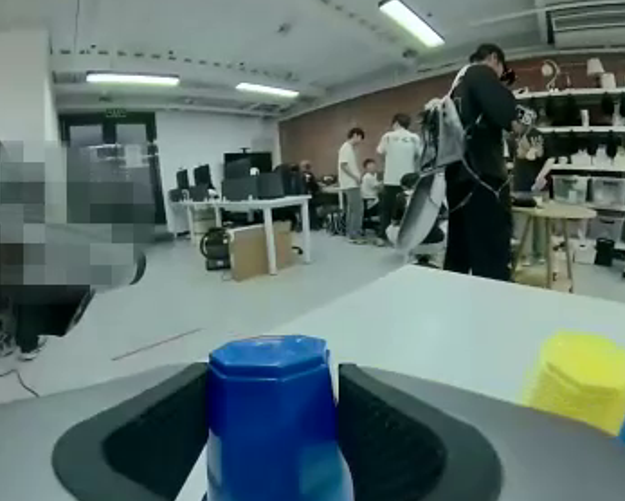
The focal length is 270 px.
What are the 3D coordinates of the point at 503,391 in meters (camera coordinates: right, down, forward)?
(0.150, 0.109, 0.182)

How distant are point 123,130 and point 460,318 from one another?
5.627 meters

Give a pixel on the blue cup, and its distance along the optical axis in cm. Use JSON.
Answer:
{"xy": [271, 469], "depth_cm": 6.9}

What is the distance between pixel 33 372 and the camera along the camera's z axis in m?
1.067

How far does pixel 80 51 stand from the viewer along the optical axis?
6.805 ft

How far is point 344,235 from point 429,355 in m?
4.157

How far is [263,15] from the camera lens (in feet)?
7.885

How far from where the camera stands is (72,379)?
1.106 m

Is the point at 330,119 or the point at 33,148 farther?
the point at 330,119

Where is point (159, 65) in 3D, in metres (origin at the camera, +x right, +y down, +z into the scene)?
(-2.056, -2.571, 2.922)

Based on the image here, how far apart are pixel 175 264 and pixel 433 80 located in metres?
4.744

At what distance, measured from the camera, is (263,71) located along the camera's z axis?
3.942m

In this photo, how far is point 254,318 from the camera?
191.9 centimetres

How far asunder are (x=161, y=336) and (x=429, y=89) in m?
4.852

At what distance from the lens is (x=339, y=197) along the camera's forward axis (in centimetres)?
503.1

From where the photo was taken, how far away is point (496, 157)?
1124mm

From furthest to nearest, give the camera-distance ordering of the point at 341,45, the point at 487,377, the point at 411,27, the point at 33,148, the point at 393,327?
the point at 341,45
the point at 411,27
the point at 33,148
the point at 393,327
the point at 487,377

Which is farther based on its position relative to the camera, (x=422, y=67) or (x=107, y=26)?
(x=422, y=67)
